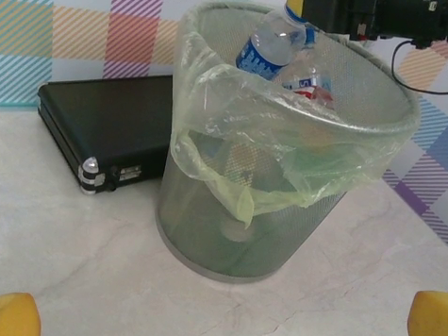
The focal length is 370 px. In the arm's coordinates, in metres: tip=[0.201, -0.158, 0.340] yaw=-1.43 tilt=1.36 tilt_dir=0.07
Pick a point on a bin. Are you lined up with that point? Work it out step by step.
Bin: pixel (235, 219)
Going straight down, the gripper lands: below the picture
Gap right in the picture: about 0.082 m
Gap up in the picture: about 0.234 m
Picture right, in the arm's axes = (cos(yaw), sin(yaw)) = (cos(-1.43), sin(-1.43)) = (0.140, -0.990)
Picture up, in the arm's axes = (-sin(yaw), cos(yaw)) = (0.990, 0.140)
Move = gap right * picture right + gap up * picture up = 0.082 * (0.140, -0.990) + 0.234 * (0.990, 0.140) = (0.243, -0.048) m
Goal = tip + move = (0.201, -0.158) + (0.243, -0.048) = (0.444, -0.206) m
Length of the move = sqrt(0.243^2 + (-0.048)^2) = 0.248 m
Lined up (within 0.02 m)? 0.248 >= 0.02, so no
